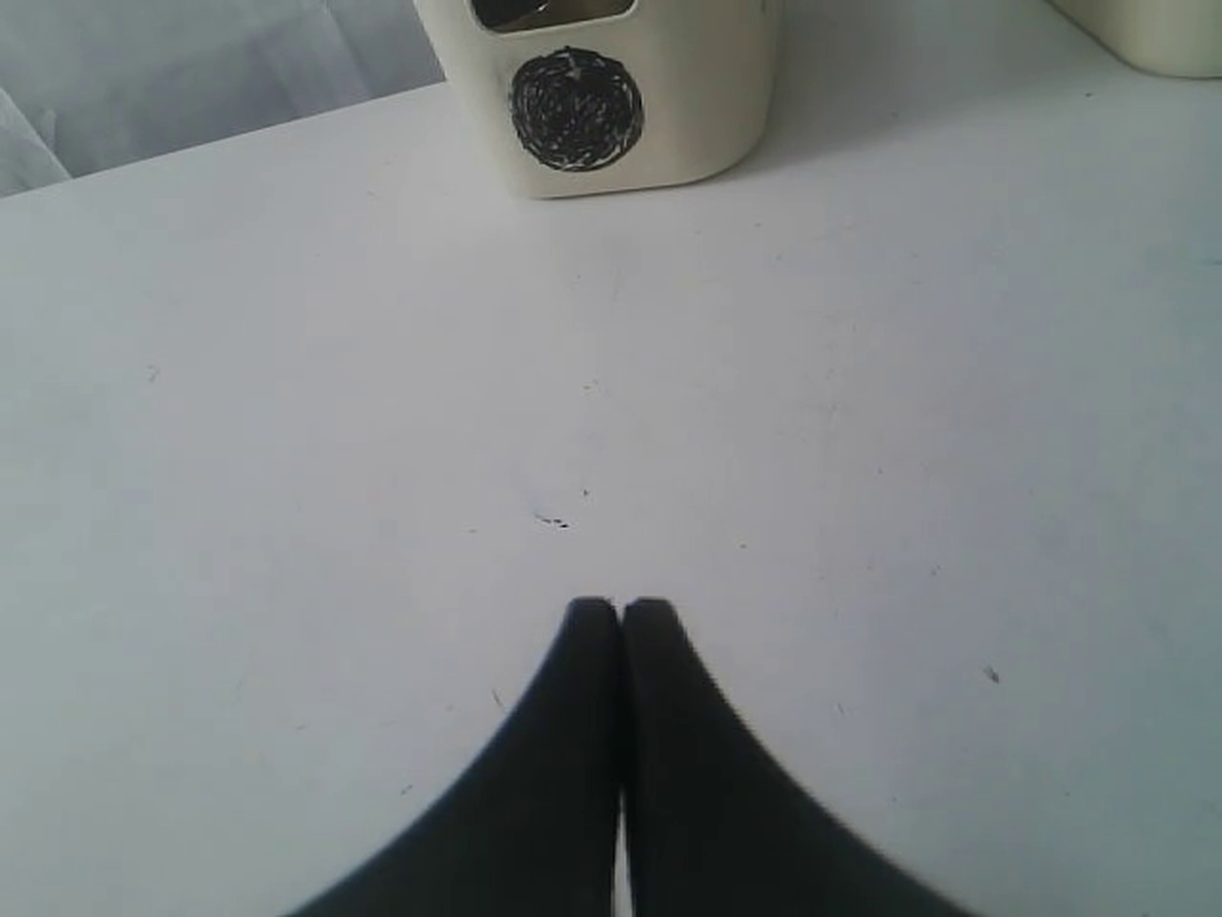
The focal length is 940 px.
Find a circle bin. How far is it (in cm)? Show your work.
Pixel: (592, 96)
Endpoints: (461, 98), (770, 98)
Size in pixels = 770 − 461 = 309 px
Real size ≈ 15.5 cm
Depth = focal length × real size / size in pixels = 940 × 15.5 / 309 = 47.2 cm
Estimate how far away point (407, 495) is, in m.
0.35
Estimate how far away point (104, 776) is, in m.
0.29
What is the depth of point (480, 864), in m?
0.06
